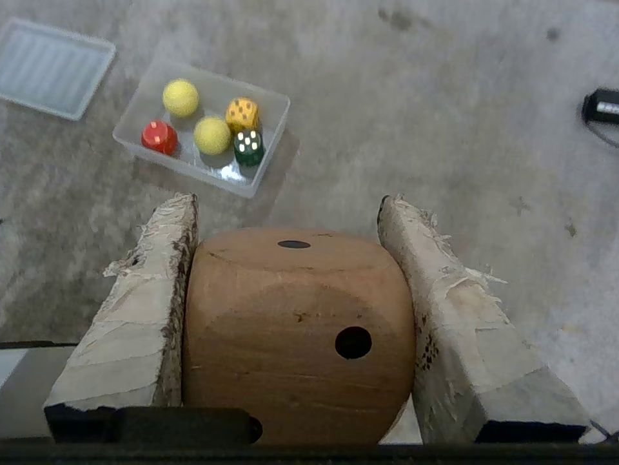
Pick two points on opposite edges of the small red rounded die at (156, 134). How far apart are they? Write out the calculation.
Physical span ~ 6.1 cm
Edge pixels: (143, 129), (176, 143)
Span in pixels = sqrt((176 - 143)**2 + (143 - 129)**2) = 36 px
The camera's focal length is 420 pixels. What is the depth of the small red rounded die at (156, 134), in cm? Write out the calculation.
Depth = focal length * physical span / span in pixels = 420 * 6.1 / 36 = 71.2 cm
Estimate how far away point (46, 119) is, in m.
0.82
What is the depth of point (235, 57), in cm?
82.4
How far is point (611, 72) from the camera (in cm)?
74.5
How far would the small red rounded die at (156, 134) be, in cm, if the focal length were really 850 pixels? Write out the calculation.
Depth = focal length * physical span / span in pixels = 850 * 6.1 / 36 = 144.0 cm
